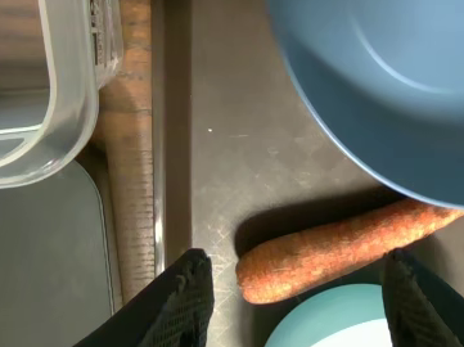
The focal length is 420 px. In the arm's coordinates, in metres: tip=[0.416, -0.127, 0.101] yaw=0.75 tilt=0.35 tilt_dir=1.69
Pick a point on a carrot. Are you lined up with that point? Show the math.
Carrot: pixel (303, 258)
Going straight down, the gripper lands at: (244, 155)
Gap right in the image ≈ 0.023 m
Gap up in the image ≈ -0.042 m
Image right, in the arm's axes = (cos(yaw), sin(yaw)) = (cos(0.75), sin(0.75)) = (0.732, 0.682)
Image up, in the arm's axes = (-sin(yaw), cos(yaw)) = (-0.682, 0.732)
Move = gap right × image right + gap up × image up = 0.023 × (0.732, 0.682) + (-0.042) × (-0.682, 0.732) = (0.045, -0.015) m
Goal = tip + move = (0.416, -0.127) + (0.045, -0.015) = (0.461, -0.142) m
Length of the move = √(0.045² + (-0.015)²) = 0.047 m
Lined up (within 0.02 m)? 0.047 ≥ 0.02, so no
